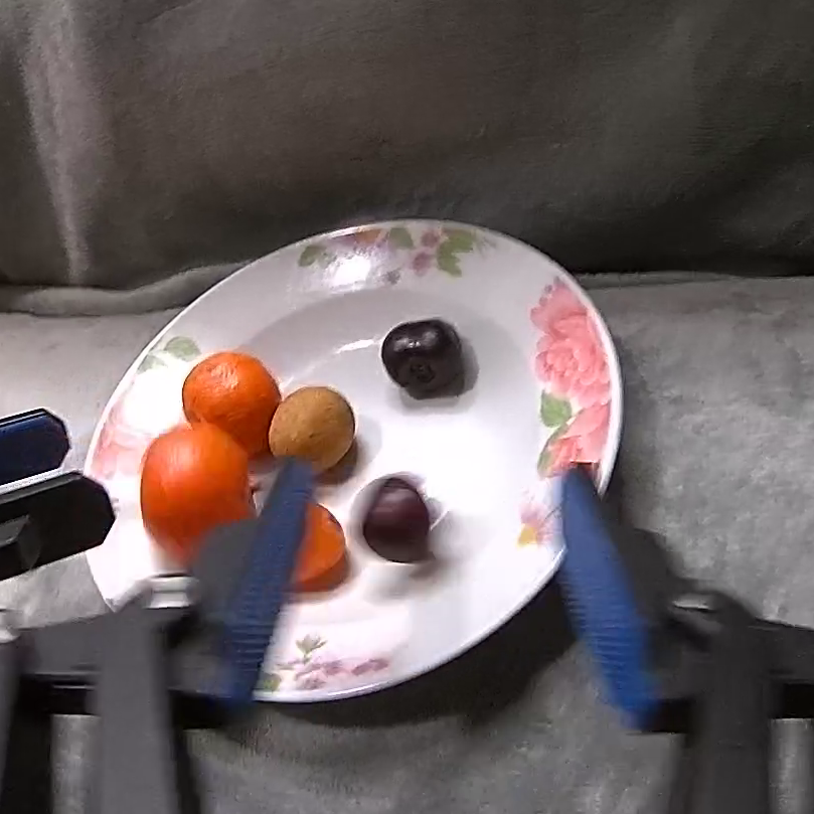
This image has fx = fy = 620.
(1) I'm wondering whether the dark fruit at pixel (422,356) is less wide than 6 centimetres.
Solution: yes
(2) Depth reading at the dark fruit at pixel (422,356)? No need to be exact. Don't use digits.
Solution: twenty centimetres
